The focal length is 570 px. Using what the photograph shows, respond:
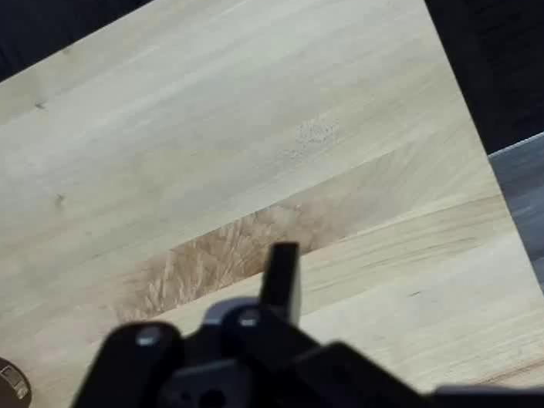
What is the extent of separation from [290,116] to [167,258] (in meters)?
0.14

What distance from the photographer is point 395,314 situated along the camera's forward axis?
0.40m

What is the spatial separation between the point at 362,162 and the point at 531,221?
100.5 cm

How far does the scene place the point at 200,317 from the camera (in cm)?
43.5

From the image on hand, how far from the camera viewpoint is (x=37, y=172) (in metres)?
0.43

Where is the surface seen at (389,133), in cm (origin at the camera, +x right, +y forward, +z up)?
(7.8, 36.8, 4.7)

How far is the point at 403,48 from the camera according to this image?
353 mm

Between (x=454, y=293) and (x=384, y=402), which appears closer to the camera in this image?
(x=384, y=402)

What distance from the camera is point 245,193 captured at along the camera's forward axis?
0.40 m

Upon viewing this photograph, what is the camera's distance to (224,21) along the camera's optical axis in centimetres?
37.3

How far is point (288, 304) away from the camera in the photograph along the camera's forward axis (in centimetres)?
12.8

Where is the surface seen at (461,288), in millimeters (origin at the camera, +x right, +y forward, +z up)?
(134, 386, -60)

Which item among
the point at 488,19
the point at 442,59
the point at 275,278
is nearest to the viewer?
the point at 275,278

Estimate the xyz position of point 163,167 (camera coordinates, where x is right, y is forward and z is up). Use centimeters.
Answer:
(-7.4, 40.8, 2.5)

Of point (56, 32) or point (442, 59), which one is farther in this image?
point (56, 32)

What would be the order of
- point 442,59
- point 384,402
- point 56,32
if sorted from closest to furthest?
1. point 384,402
2. point 442,59
3. point 56,32

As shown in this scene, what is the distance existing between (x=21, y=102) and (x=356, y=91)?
9.07 inches

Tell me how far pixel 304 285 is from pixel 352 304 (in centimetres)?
3.7

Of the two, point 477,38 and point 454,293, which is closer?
point 454,293

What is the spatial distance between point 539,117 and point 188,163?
1.00 meters

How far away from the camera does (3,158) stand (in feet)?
1.42

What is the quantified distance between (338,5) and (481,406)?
310 mm

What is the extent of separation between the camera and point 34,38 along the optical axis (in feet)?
4.54
